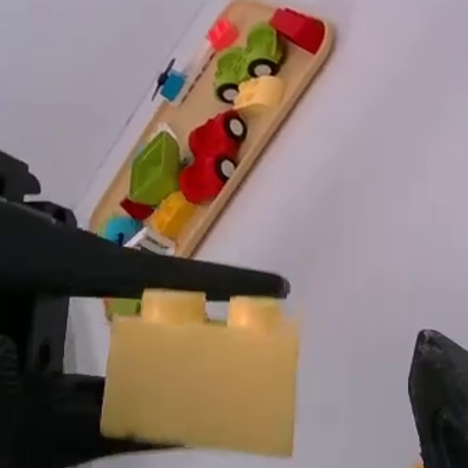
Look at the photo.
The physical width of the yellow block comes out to 2 cm.
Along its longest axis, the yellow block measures 3 cm.
